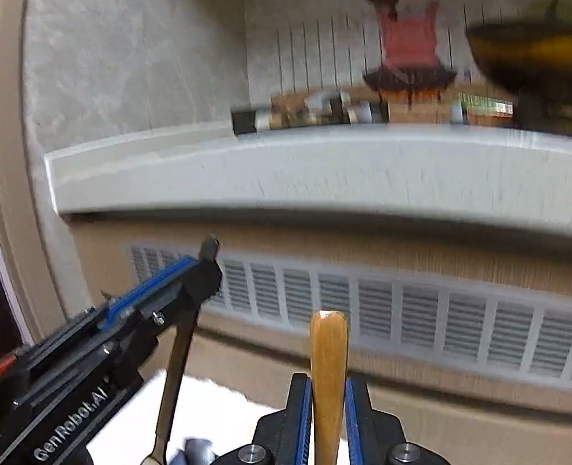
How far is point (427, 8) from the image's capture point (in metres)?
0.651

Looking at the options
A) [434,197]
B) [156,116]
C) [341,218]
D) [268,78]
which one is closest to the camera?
[434,197]

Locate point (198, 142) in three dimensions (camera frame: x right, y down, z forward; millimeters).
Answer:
(-217, -225, 844)

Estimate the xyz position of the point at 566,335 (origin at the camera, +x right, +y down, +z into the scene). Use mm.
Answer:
(206, 68, 194)

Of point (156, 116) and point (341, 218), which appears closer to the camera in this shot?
point (341, 218)

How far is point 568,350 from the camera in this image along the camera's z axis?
19.4 centimetres

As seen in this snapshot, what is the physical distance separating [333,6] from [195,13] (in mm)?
341

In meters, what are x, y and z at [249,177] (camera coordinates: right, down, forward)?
(-0.031, -0.045, 0.290)

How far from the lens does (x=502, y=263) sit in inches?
8.48

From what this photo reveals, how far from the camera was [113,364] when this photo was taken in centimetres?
10.7

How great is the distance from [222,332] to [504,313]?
31.2 centimetres

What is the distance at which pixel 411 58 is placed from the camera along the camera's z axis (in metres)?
0.711

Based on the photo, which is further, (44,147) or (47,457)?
(44,147)

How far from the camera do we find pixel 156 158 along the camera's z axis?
1.164 feet

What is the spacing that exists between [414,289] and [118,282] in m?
0.467

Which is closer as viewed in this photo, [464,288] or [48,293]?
[464,288]

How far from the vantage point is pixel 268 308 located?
1.161 feet

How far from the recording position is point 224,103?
90.9 cm

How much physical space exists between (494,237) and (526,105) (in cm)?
26.1

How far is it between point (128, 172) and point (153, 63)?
1.522 ft

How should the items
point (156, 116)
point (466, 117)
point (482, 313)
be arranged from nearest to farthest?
1. point (482, 313)
2. point (466, 117)
3. point (156, 116)

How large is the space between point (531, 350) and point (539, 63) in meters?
0.324

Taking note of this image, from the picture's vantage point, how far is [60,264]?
1.882ft
